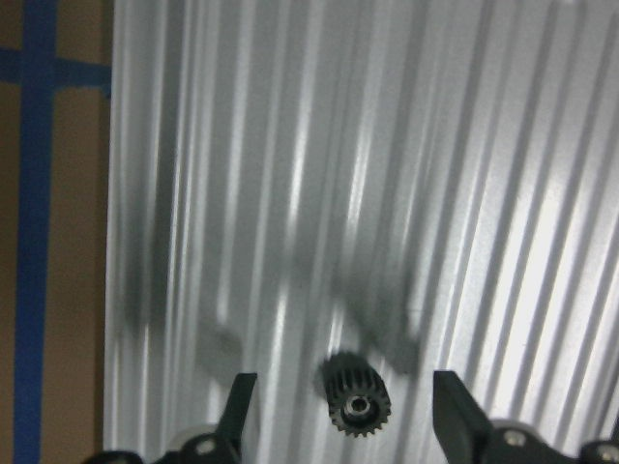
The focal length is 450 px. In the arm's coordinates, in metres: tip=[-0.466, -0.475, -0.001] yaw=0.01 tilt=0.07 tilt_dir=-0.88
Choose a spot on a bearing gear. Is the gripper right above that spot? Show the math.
Bearing gear: at (357, 406)
Where the gripper would land: (344, 393)
Offset right in the image ≈ 0.004 m
Offset up in the image ≈ -0.003 m
Image right, in the arm's axes = (cos(yaw), sin(yaw)) = (cos(0.01), sin(0.01)) = (1.000, 0.010)
Image up, in the arm's axes = (-sin(yaw), cos(yaw)) = (-0.010, 1.000)
Move = offset right · image right + offset up · image up = 0.004 · (1.000, 0.010) + (-0.003) · (-0.010, 1.000) = (0.004, -0.003) m
Target = tip + move = (-0.466, -0.475) + (0.004, -0.003) = (-0.462, -0.478) m
Length of the move = √(0.004² + (-0.003)²) = 0.005 m
Lined up (within 0.02 m)? 0.005 < 0.02, so yes
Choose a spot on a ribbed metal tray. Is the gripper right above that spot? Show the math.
Ribbed metal tray: at (290, 194)
Where the gripper would land: (344, 393)
Offset right in the image ≈ -0.017 m
Offset up in the image ≈ 0.072 m
Image right, in the arm's axes = (cos(yaw), sin(yaw)) = (cos(0.01), sin(0.01)) = (1.000, 0.010)
Image up, in the arm's axes = (-sin(yaw), cos(yaw)) = (-0.010, 1.000)
Move = offset right · image right + offset up · image up = -0.017 · (1.000, 0.010) + 0.072 · (-0.010, 1.000) = (-0.018, 0.072) m
Target = tip + move = (-0.466, -0.475) + (-0.018, 0.072) = (-0.484, -0.403) m
Length of the move = √((-0.018)² + 0.072²) = 0.074 m
Lined up (within 0.02 m)? 0.074 ≥ 0.02, so no
